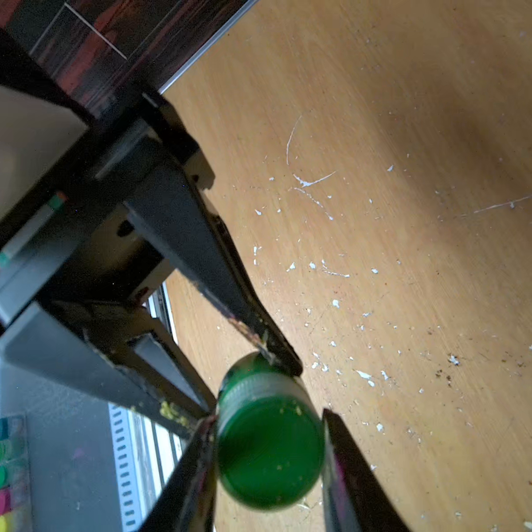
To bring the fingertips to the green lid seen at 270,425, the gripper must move 0.2 cm to the right, 1.5 cm up and 0.8 cm back.
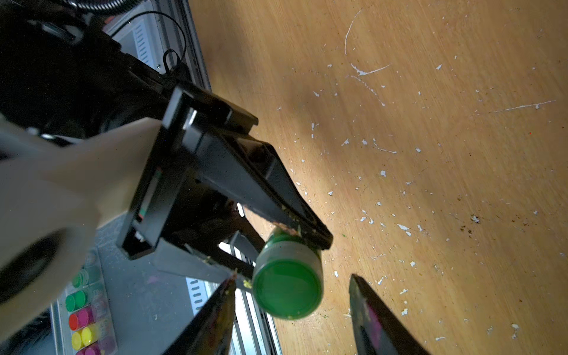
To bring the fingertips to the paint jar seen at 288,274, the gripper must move 0.0 cm to the right, 1.2 cm up and 0.2 cm back.
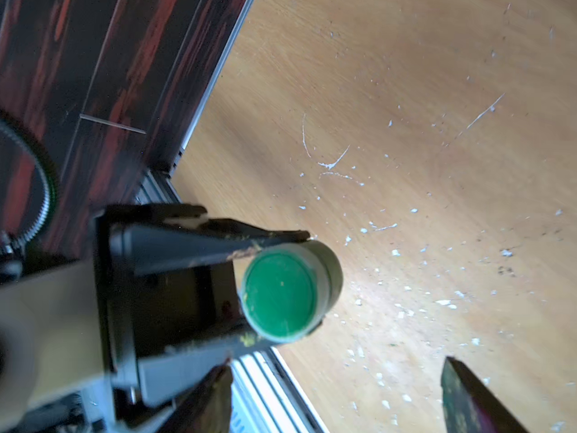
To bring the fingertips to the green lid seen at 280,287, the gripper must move 1.8 cm to the left, 1.7 cm up and 2.1 cm forward.
